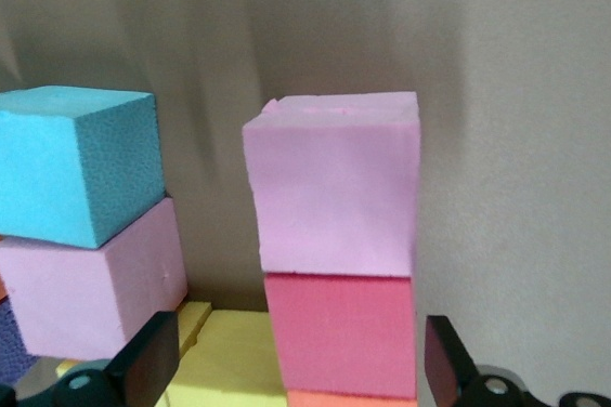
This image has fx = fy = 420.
- Give me the width of the pink cube at pixel (x=343, y=329), please.
- Something like 57 mm.
- Work out how far the pink cube at pixel (x=343, y=329) is from the camera's viewpoint.
- It's about 168 mm away.
